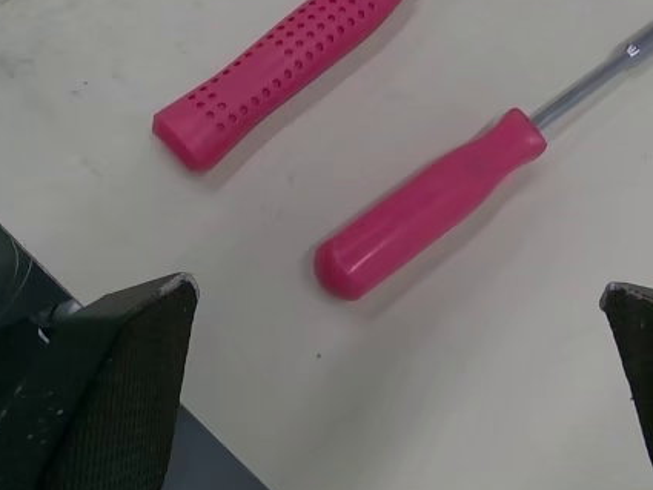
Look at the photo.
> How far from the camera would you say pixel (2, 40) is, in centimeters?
19.3 cm
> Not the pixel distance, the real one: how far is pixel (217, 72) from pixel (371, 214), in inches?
2.6 in
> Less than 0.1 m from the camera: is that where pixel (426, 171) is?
no
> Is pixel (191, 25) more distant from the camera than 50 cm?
no
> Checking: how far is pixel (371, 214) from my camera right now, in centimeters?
18.4 cm
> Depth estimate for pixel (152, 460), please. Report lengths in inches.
3.2 in
